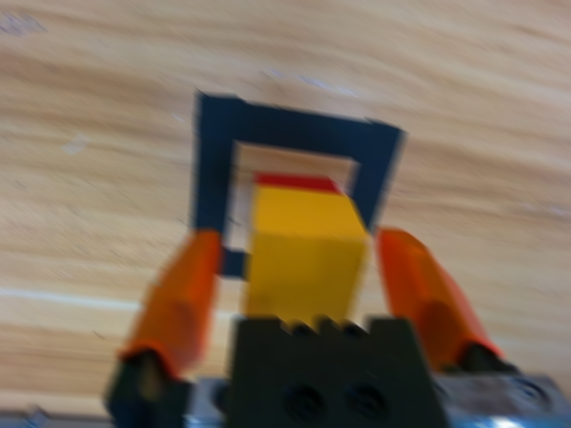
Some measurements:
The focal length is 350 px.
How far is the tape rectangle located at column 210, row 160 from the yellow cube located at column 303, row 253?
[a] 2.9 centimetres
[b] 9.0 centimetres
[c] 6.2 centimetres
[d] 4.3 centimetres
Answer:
[b]
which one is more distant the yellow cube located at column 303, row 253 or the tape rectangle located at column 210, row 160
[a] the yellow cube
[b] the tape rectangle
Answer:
[b]
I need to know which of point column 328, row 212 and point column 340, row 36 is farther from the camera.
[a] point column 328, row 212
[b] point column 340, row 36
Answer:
[b]
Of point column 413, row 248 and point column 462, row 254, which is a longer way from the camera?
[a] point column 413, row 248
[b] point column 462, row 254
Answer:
[b]
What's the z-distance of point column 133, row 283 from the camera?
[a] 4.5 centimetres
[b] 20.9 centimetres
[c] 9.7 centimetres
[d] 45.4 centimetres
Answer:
[b]
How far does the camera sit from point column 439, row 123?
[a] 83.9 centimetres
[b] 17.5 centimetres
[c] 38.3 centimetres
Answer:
[b]
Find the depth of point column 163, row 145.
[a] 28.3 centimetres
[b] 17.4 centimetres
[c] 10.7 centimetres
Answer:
[b]
